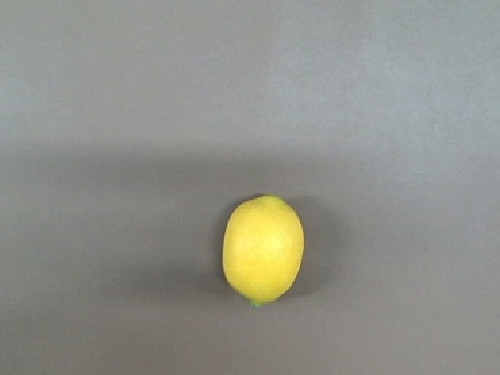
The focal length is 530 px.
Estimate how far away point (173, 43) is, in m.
0.40
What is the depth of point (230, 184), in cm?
42.3
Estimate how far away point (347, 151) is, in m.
0.41
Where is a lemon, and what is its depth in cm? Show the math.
Pixel: (264, 248)
Edges: (263, 194), (263, 304)
Size in the image = 304 - 194 = 110 px
Real size ≈ 8.3 cm
Depth = focal length * real size / size in the image = 530 * 8.3 / 110 = 40.0 cm
